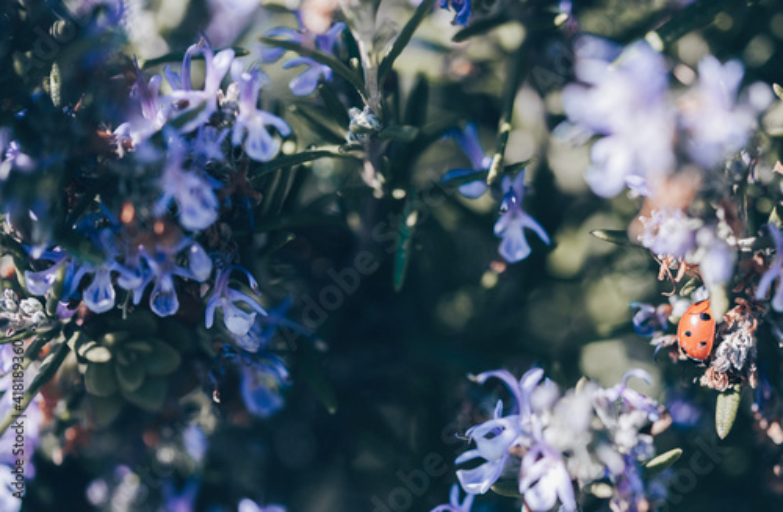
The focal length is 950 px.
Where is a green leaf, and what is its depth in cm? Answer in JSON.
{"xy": [508, 111], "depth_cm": 11.3}
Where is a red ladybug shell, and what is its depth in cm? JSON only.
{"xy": [697, 331], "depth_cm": 10.2}
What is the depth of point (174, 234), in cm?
9.8
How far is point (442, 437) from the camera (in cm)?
12.7
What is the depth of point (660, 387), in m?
0.126
